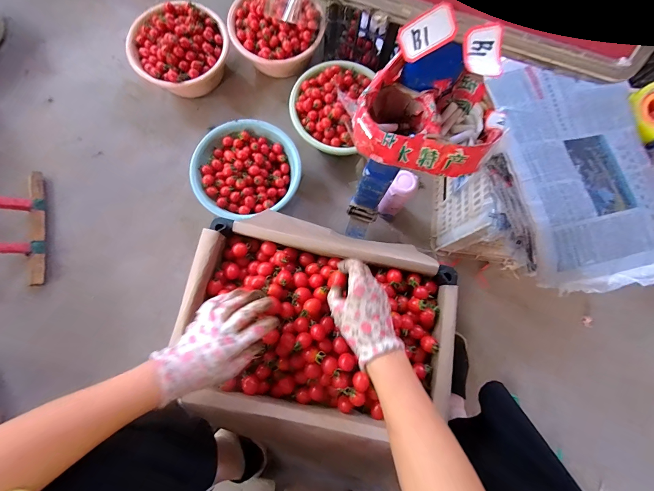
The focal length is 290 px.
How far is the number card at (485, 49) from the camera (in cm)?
20.4
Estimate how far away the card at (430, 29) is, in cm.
20.5
